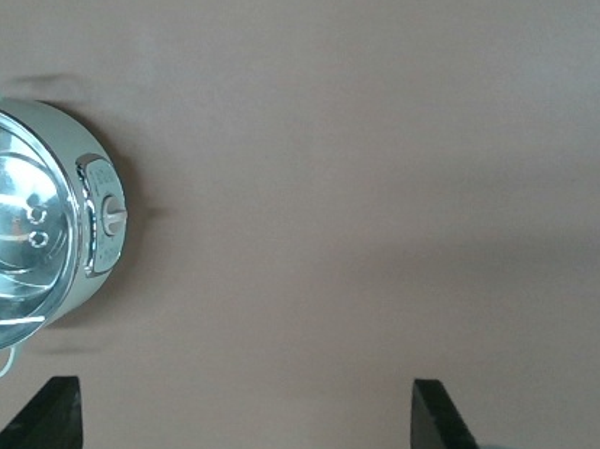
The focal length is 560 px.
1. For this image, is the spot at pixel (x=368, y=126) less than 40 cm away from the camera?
nope
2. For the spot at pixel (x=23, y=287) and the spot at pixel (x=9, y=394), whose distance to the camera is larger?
spot at pixel (x=9, y=394)
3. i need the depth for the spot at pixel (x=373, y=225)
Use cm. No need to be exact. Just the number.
63
